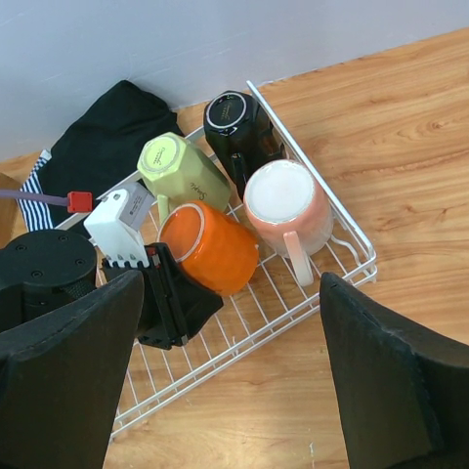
From the camera's point of view, is the mug at (x=286, y=204) or the dish rack farther away? dish rack
What is the true length of the orange cup at (x=215, y=249), not its size in pixels, in inches? Leave out the unit. 4.4
Ignore everything else; how wide is the orange cup at (x=215, y=249), in inches? Leave out the unit. 2.9
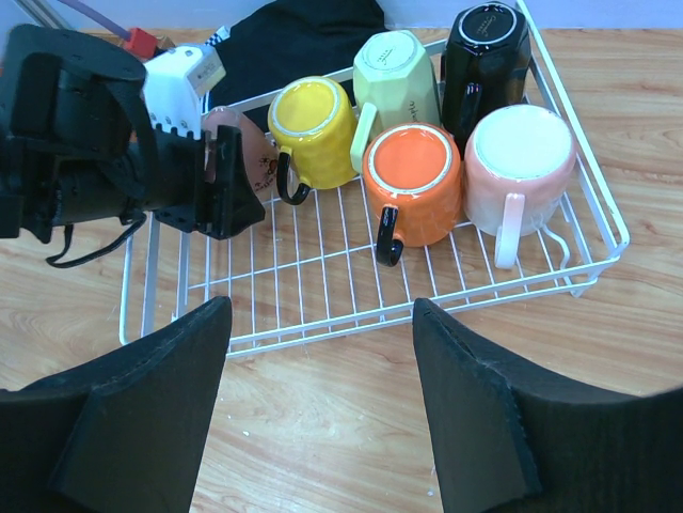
From the camera's point of view, is the pink mug at (x=259, y=154) or the orange cup farther away? pink mug
